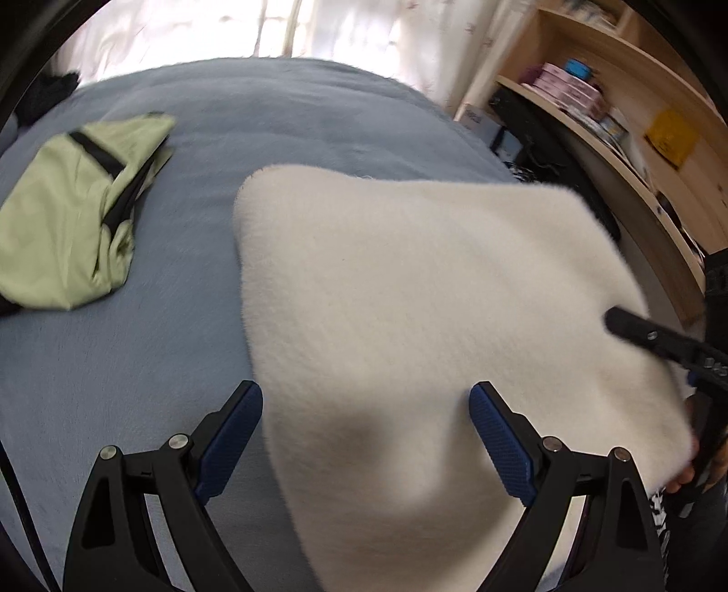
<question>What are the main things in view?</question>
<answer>Cream fuzzy fabric, green and black cloth, bed, curtains, wooden shelves, black gripper jaws</answer>
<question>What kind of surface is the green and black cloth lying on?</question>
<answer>A blue-grey, fabric-covered bed</answer>
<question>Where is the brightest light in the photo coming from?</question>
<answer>The curtained window at the top</answer>
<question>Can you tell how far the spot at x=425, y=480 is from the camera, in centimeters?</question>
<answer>It's roughly 10.4 cm from the lens.</answer>
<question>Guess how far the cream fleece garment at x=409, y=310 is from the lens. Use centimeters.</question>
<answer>It's roughly 13.8 cm from the lens.</answer>
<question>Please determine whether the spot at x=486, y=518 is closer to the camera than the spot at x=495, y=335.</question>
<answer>Yep.</answer>
